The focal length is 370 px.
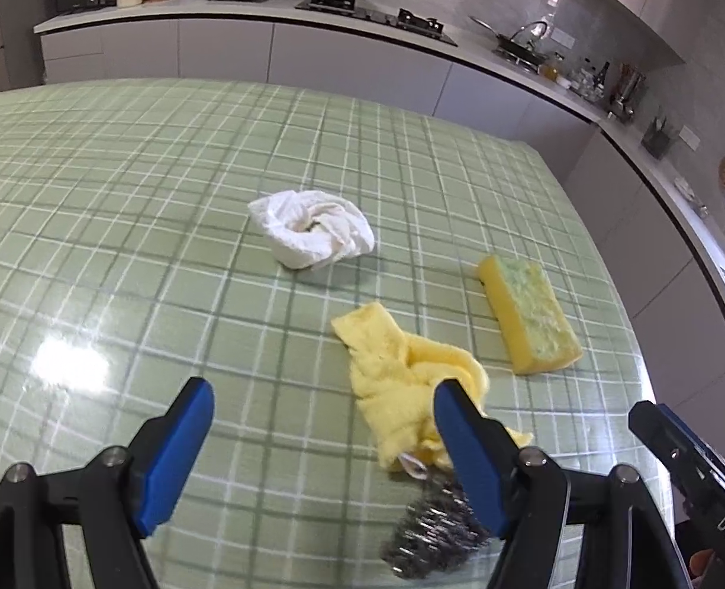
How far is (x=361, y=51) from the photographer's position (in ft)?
4.15

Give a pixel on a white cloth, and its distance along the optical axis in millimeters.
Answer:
[311,235], 240 millimeters

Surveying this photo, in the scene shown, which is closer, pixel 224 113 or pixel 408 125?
pixel 224 113

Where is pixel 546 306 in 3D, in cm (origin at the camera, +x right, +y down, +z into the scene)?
(15.4, 1.1, 27.3)

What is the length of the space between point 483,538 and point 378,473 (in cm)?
7.2

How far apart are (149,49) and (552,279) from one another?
5.883 feet

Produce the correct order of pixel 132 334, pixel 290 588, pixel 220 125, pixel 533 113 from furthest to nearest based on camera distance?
pixel 533 113, pixel 220 125, pixel 132 334, pixel 290 588

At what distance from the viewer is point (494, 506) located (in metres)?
0.07

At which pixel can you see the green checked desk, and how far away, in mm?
(93, 218), 235 mm

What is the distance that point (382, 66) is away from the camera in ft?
4.33

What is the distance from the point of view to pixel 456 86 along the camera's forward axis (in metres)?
1.39

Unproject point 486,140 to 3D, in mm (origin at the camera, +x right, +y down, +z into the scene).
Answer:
(199, -236, 504)

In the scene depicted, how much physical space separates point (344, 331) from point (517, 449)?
0.16 metres

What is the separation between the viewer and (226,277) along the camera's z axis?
0.24m

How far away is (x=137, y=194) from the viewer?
26.3cm

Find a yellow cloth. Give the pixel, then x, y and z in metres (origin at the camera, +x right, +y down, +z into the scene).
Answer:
(404, 383), at (0.023, 0.047, 0.187)

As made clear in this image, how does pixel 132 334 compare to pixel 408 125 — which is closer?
pixel 132 334

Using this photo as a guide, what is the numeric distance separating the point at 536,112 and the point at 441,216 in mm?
1572

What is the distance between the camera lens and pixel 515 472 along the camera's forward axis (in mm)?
73

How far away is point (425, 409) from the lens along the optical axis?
171 millimetres

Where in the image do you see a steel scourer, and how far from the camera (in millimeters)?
(428,540), 139 millimeters
